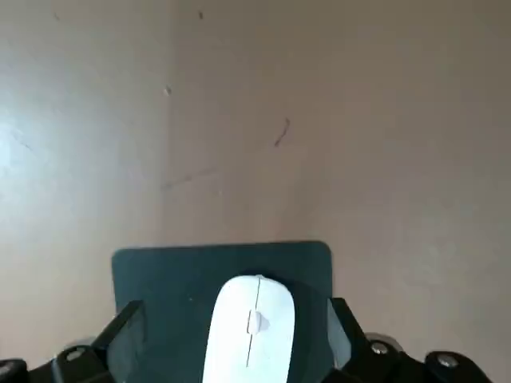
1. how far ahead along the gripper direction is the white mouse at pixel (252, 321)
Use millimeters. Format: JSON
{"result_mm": 46}
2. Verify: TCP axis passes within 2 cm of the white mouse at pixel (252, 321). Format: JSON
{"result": false}
